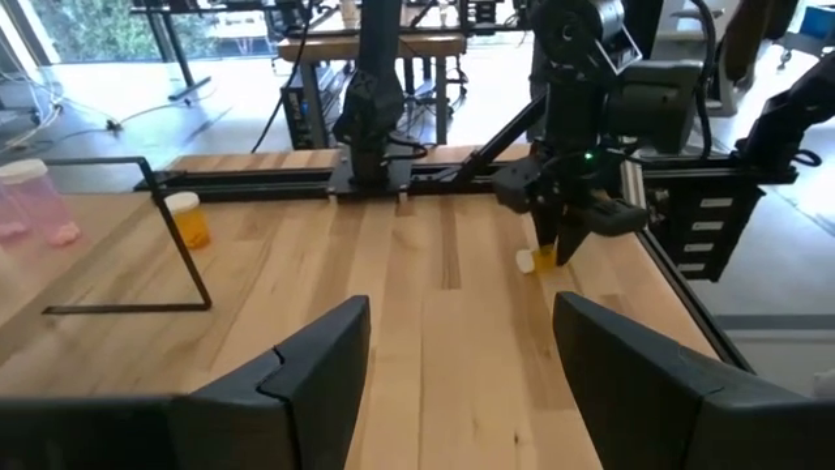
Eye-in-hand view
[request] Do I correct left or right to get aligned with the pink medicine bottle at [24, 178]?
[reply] Easy: left.
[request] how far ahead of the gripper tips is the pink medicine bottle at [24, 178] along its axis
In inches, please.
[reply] Approximately 7.3 in.
